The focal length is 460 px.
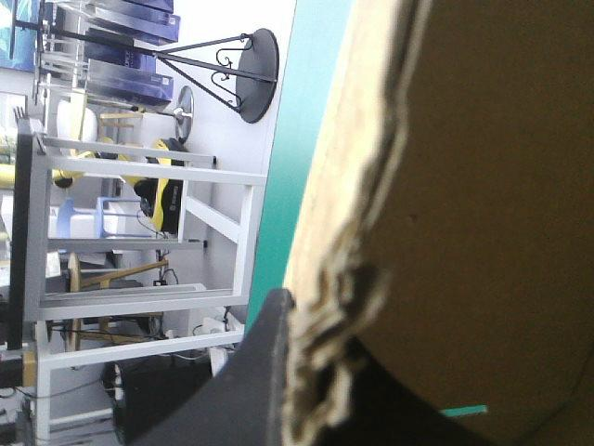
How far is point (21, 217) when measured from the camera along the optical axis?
4.963 ft

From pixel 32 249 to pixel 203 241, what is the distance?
4.784 ft

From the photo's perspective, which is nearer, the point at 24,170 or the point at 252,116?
the point at 24,170

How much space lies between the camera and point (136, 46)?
2003 millimetres

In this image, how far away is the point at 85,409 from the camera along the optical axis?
2.321 m

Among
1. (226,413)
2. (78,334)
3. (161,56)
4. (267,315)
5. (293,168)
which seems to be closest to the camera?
(226,413)

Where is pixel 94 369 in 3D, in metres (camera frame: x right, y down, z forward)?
(-1.019, 0.866, 2.371)

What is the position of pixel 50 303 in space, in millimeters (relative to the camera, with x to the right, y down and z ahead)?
(-944, 402, 1803)

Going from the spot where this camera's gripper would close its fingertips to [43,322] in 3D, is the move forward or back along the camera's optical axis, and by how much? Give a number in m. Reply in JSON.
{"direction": "forward", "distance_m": 1.727}

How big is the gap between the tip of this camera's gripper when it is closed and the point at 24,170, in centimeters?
162.6

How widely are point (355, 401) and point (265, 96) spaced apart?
2220 millimetres

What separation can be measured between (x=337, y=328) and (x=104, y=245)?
3369mm

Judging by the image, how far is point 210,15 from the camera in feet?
9.573

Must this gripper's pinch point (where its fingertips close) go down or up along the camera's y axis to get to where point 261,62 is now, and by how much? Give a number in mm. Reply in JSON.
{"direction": "up", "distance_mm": 700}

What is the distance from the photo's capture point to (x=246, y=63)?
2.394 meters

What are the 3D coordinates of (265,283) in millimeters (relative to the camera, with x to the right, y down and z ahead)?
(-32, 96, 525)

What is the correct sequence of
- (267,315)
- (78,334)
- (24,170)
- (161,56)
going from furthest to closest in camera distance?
(78,334) → (161,56) → (24,170) → (267,315)

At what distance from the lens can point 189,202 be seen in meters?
2.963

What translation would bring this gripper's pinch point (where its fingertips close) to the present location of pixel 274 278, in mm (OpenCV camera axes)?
(-23, 55, 388)

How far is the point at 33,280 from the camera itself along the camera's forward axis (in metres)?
1.608

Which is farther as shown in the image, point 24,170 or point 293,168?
point 24,170

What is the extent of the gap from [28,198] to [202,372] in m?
1.348

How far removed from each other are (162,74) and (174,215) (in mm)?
1424

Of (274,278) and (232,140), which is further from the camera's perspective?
(232,140)

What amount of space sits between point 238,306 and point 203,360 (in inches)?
14.34

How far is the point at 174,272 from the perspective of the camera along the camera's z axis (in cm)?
341.4

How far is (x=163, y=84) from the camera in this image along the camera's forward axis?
202.5cm
